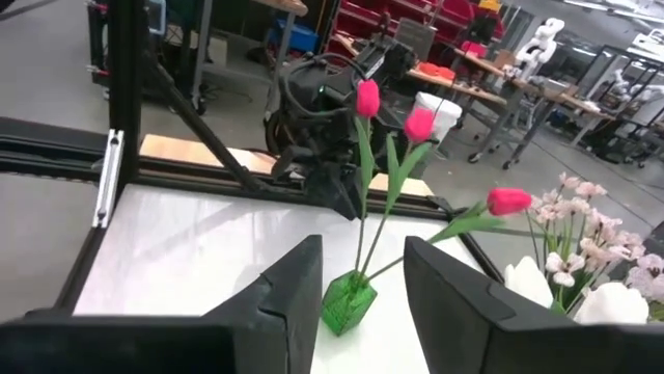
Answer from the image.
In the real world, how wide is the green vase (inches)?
Maybe 3.4 inches.
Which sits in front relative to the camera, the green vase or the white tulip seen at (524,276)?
The white tulip is in front.
